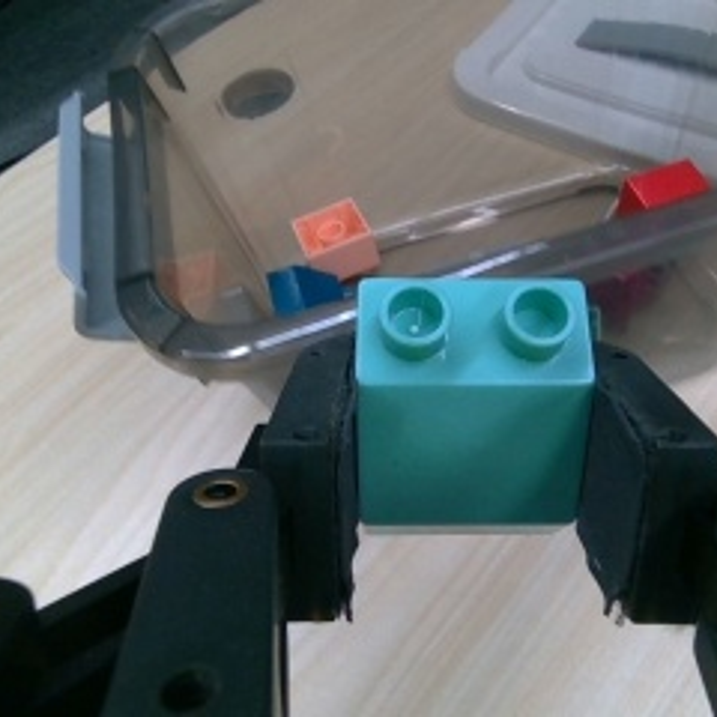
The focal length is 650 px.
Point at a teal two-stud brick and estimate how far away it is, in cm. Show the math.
Position in the image: (473, 345)
Endpoints: (475, 282), (475, 527)
Span in the image = 527 - 282 = 245 px
True span ~ 3.7 cm
Distance from the camera = focal length * true span / span in the image = 650 * 3.7 / 245 = 9.8 cm
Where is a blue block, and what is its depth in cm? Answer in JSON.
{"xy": [306, 288], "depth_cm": 27.7}
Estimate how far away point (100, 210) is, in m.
0.190
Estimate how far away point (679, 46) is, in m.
0.362
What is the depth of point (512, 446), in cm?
9.3
